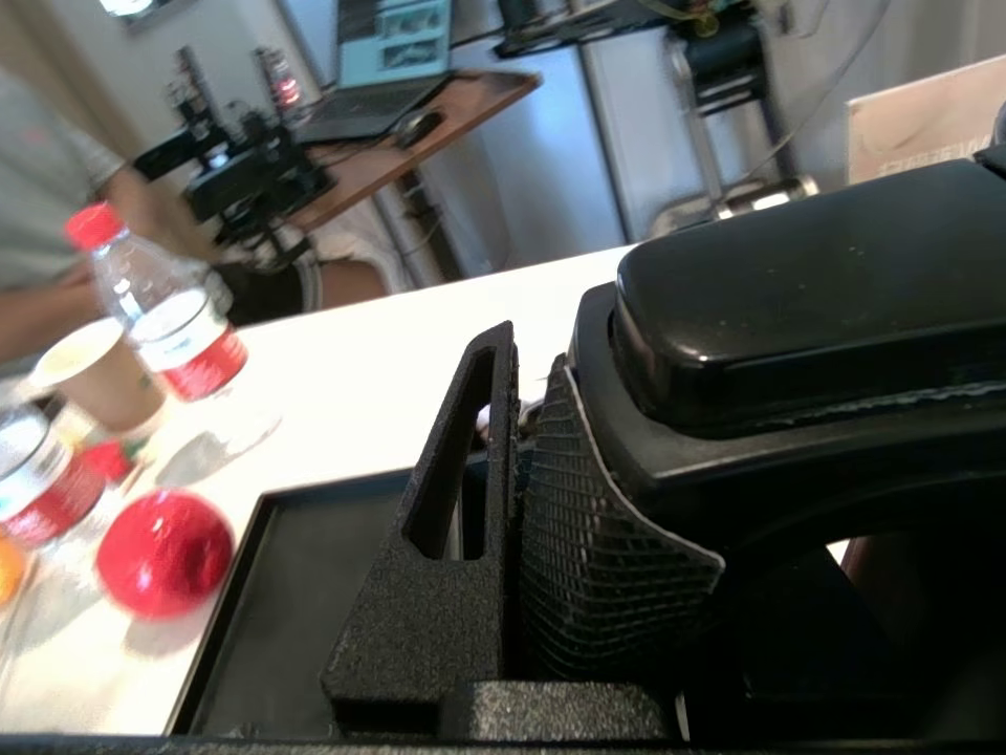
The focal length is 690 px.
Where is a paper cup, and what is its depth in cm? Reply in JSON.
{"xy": [90, 368], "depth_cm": 57.1}
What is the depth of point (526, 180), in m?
1.825
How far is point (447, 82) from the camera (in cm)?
133.8
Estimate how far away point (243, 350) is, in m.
0.545
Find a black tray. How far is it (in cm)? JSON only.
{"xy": [314, 533], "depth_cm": 46.3}
